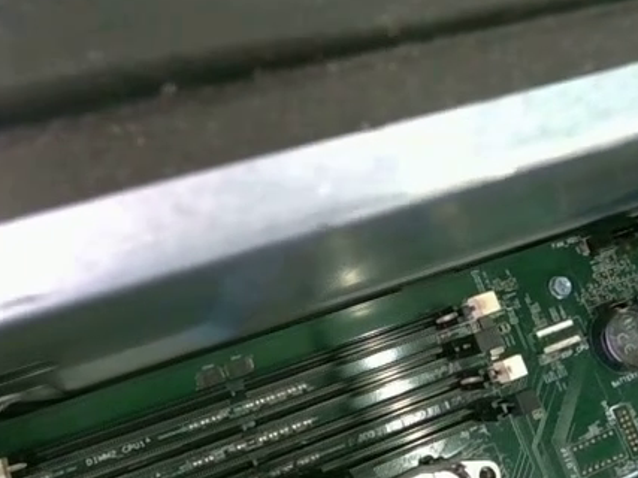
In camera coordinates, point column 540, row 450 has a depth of 18.9 cm.
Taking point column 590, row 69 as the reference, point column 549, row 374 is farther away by 15.7 cm.
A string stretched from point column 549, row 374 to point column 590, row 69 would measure 17.7 cm.
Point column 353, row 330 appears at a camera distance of 18.5 cm.
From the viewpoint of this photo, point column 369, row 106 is 3.6 cm away.
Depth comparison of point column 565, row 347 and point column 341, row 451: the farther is point column 565, row 347.
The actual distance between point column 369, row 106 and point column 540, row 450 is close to 18.3 cm.
